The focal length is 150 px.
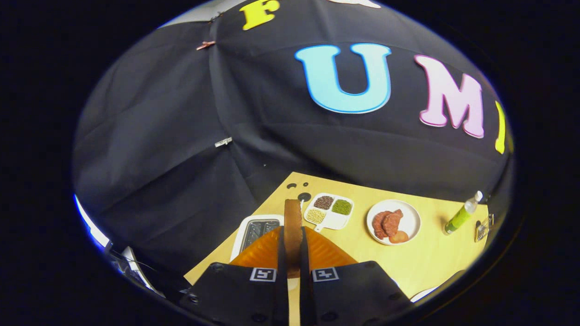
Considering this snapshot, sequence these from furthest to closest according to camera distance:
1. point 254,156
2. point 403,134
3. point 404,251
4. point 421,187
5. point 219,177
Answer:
point 254,156 → point 219,177 → point 421,187 → point 403,134 → point 404,251

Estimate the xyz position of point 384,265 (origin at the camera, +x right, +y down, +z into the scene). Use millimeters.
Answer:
(265, 329, 265)

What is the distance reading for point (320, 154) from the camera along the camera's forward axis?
26.77 inches

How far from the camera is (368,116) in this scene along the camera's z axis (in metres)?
0.466

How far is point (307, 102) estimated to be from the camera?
561 mm

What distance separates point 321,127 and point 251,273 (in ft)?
1.982

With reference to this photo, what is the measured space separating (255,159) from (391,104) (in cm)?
78.6

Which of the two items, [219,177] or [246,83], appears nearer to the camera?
[246,83]

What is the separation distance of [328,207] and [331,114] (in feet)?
1.314

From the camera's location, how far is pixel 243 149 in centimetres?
86.7

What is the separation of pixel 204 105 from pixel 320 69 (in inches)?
23.30

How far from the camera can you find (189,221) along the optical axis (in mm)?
653

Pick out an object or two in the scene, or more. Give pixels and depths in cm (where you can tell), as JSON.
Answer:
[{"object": "wooden table", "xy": [425, 260]}, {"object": "white divided tray", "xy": [329, 211], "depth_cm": 48.9}, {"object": "white plate", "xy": [393, 222], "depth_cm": 37.2}, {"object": "green bottle", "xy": [462, 213]}, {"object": "white toaster", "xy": [254, 230], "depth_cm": 32.0}]

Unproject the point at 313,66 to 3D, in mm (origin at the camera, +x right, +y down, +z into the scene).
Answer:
(84, -410, 446)

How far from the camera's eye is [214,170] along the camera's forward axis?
78.1 centimetres

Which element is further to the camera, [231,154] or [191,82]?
[231,154]

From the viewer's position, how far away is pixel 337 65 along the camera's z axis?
0.405 meters

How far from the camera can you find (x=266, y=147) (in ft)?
2.695
